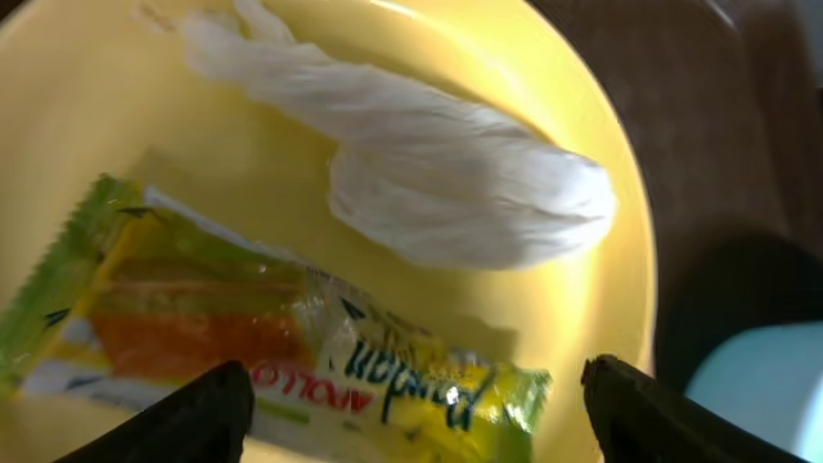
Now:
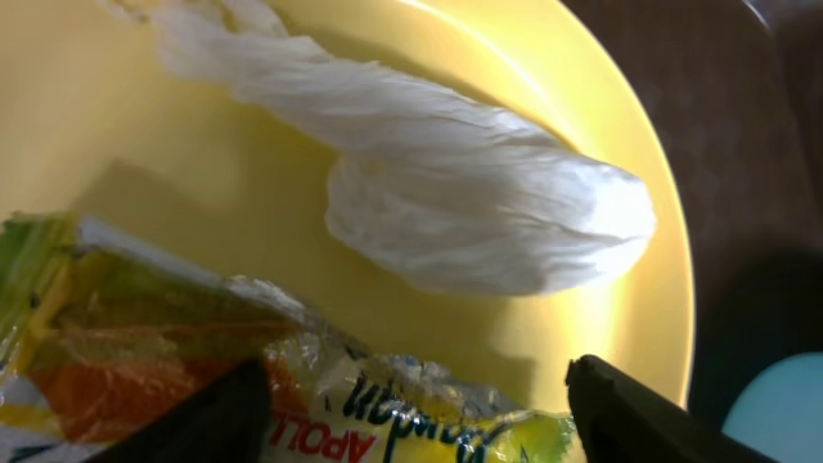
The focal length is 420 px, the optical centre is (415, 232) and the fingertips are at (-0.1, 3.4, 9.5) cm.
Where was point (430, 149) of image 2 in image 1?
[418, 140]
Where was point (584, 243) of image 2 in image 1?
[554, 222]
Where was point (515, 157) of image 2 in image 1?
[490, 147]
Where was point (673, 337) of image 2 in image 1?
[634, 307]
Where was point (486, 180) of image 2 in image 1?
[467, 167]
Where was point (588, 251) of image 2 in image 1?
[558, 229]
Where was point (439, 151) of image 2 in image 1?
[425, 141]
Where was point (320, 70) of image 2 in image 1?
[323, 71]
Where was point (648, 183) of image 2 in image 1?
[610, 169]
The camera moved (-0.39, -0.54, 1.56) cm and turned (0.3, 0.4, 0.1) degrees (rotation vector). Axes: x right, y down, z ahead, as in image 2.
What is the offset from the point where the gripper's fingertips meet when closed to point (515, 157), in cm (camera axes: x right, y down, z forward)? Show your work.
Same point in image 1: (490, 147)
Lens distortion: small
Without the rotation = (490, 147) rotated by (-0.3, -0.4, -0.1) degrees = (487, 149)
Parallax in x = 487 − 515 = -28 px
Pixels from centre = 487 − 415 = 72 px
Depth = (focal length × move right − pixels from centre × move ahead) ÷ parallax = (420 × (-0.39) − 72 × 1.56) ÷ (-28) = (-163.8 − 112.32) ÷ (-28) = -276.12 ÷ (-28) = 9.9 cm
Right of the camera = (x − centre x) × depth ÷ focal length = (515 − 415) × 9.9 ÷ 420 = 2.4 cm
Down from the camera = (y − centre y) × depth ÷ focal length = (157 − 232) × 9.9 ÷ 420 = -1.8 cm
From the fingertips = (right, down, depth) − fingertips = (2.4, -1.8, 9.9) − (-0.1, 3.4, 9.5) = (2.5, -5.2, 0.4) cm
Would closing now pinch that exact spot? no
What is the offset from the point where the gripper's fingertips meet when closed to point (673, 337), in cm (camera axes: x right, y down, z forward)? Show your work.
Same point in image 1: (634, 307)
Lens distortion: small
Without the rotation = (634, 307) rotated by (-0.3, -0.4, -0.1) degrees = (631, 309)
Parallax in x = 631 − 673 = -42 px
Pixels from centre = 631 − 415 = 216 px
Depth = (focal length × move right − pixels from centre × move ahead) ÷ parallax = (420 × (-0.39) − 216 × 1.56) ÷ (-42) = (-163.8 − 336.96) ÷ (-42) = -500.76 ÷ (-42) = 11.9 cm
Right of the camera = (x − centre x) × depth ÷ focal length = (673 − 415) × 11.9 ÷ 420 = 7.3 cm
Down from the camera = (y − centre y) × depth ÷ focal length = (337 − 232) × 11.9 ÷ 420 = 3.0 cm
From the fingertips = (right, down, depth) − fingertips = (7.3, 3.0, 11.9) − (-0.1, 3.4, 9.5) = (7.4, -0.4, 2.4) cm
Would closing now pinch that exact spot? no
